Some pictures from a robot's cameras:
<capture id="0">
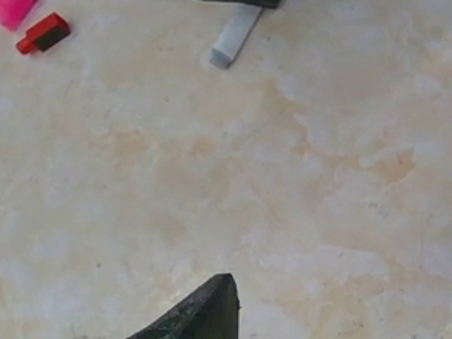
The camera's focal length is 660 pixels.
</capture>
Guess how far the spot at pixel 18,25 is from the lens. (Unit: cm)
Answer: Around 48.2 centimetres.
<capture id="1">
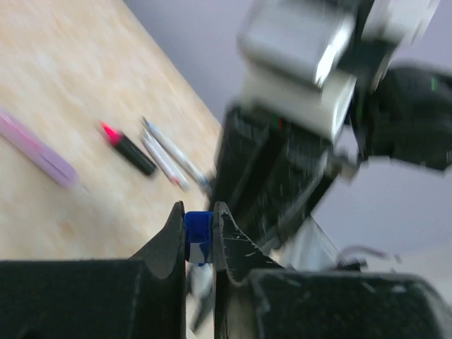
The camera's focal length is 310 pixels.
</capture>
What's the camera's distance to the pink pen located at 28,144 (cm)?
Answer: Around 30.4 centimetres.
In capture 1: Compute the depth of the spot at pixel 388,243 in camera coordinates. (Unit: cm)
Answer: Around 72.7 centimetres.
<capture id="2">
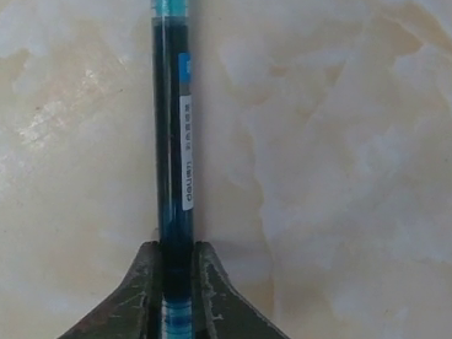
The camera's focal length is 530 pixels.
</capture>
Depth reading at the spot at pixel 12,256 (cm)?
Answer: Around 14.9 centimetres.
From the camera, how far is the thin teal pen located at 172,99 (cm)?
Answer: Around 13.6 centimetres.
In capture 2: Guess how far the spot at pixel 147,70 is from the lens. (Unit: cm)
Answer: Around 13.9 centimetres.
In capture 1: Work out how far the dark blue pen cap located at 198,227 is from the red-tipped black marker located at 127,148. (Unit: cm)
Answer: Around 31.4 centimetres.
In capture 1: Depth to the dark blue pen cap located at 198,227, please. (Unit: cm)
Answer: Around 12.2 centimetres.
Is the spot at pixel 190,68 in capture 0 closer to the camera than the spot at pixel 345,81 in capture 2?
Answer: No.
